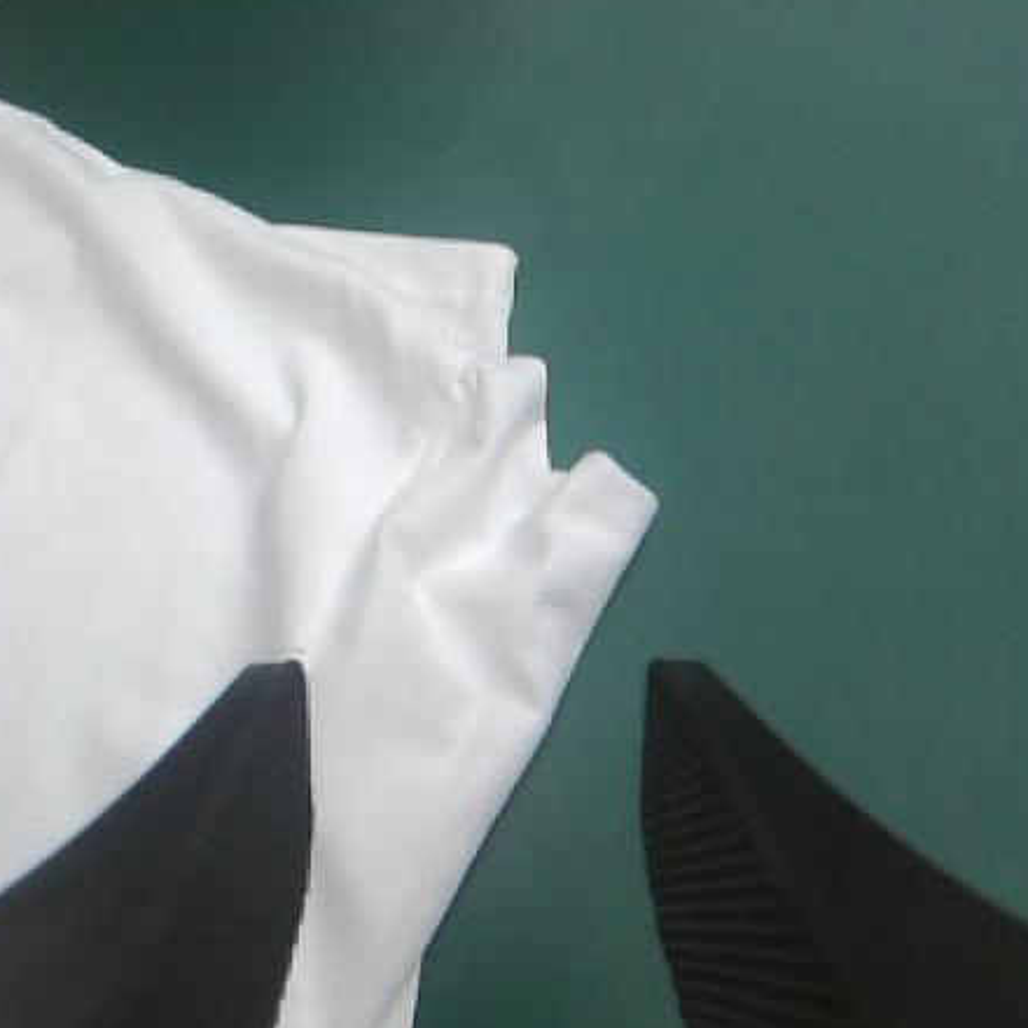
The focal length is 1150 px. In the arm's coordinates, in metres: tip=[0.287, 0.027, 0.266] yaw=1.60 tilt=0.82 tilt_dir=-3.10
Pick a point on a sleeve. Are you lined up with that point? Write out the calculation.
Sleeve: at (587, 519)
Spot straight below the gripper: (457, 902)
Gap right in the picture ≈ 0.036 m
Gap up in the picture ≈ 0.103 m
Picture right, in the arm's axes = (cos(yaw), sin(yaw)) = (cos(1.60), sin(1.60)) = (-0.029, 1.000)
Picture up, in the arm's axes = (-sin(yaw), cos(yaw)) = (-1.000, -0.029)
Move = gap right * picture right + gap up * picture up = 0.036 * (-0.029, 1.000) + 0.103 * (-1.000, -0.029) = (-0.104, 0.033) m
New position = tip + move = (0.287, 0.027) + (-0.104, 0.033) = (0.183, 0.060) m
Distance to move = sqrt((-0.104)^2 + 0.033^2) = 0.109 m
Lined up (within 0.02 m)? 0.109 >= 0.02, so no
